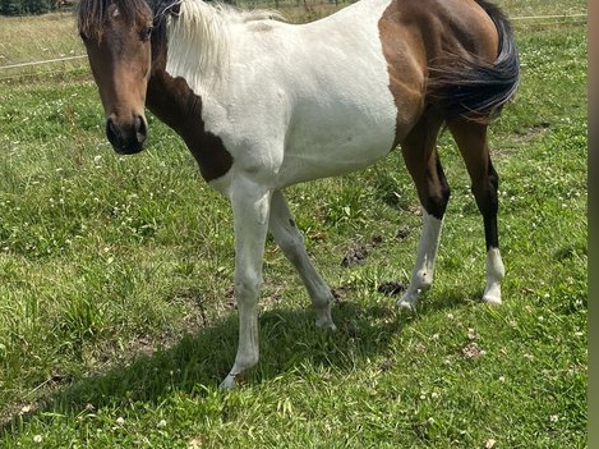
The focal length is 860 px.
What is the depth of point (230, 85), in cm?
289.8
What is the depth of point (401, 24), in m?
3.322
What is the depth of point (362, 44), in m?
3.184
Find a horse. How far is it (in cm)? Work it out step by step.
Location: (303, 108)
Edge pixels: (88, 55), (487, 150)
Span in the image = √((487 - 88)² + (150 - 55)²) = 410 px
Physical span ≈ 145.0 cm
Depth = focal length × physical span / span in the image = 860 × 145.0 / 410 = 304.1 cm
